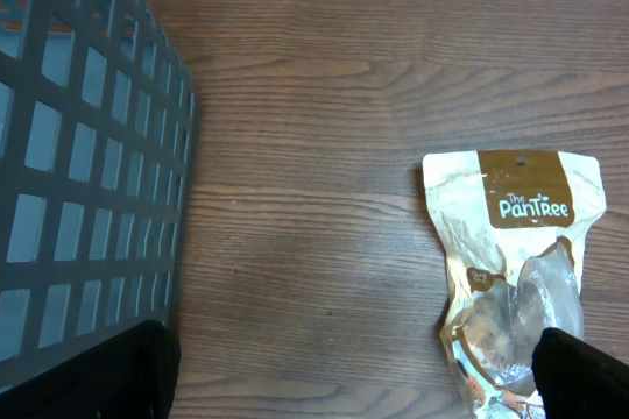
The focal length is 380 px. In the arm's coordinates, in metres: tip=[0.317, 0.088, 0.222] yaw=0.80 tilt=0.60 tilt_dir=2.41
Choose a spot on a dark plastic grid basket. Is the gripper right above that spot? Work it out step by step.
Dark plastic grid basket: at (90, 111)
Where the gripper would land: (358, 288)
Offset right in the picture ≈ -0.125 m
Offset up in the picture ≈ 0.090 m
Picture right, in the arm's axes = (cos(yaw), sin(yaw)) = (cos(0.80), sin(0.80)) = (0.697, 0.717)
Picture up, in the arm's axes = (-sin(yaw), cos(yaw)) = (-0.717, 0.697)
Move = offset right × picture right + offset up × picture up = -0.125 × (0.697, 0.717) + 0.090 × (-0.717, 0.697) = (-0.152, -0.027) m
Goal = tip + move = (0.317, 0.088) + (-0.152, -0.027) = (0.165, 0.061) m
Length of the move = √((-0.152)² + (-0.027)²) = 0.154 m
Lined up (within 0.02 m)? 0.154 ≥ 0.02, so no
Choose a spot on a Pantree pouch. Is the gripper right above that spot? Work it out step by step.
Pantree pouch: at (517, 204)
Where the gripper would land: (358, 288)
Offset right in the picture ≈ 0.118 m
Offset up in the picture ≈ 0.065 m
Picture right, in the arm's axes = (cos(yaw), sin(yaw)) = (cos(0.80), sin(0.80)) = (0.697, 0.717)
Picture up, in the arm's axes = (-sin(yaw), cos(yaw)) = (-0.717, 0.697)
Move = offset right × picture right + offset up × picture up = 0.118 × (0.697, 0.717) + 0.065 × (-0.717, 0.697) = (0.036, 0.130) m
Goal = tip + move = (0.317, 0.088) + (0.036, 0.130) = (0.353, 0.218) m
Length of the move = √(0.036² + 0.130²) = 0.135 m
Lined up (within 0.02 m)? 0.135 ≥ 0.02, so no
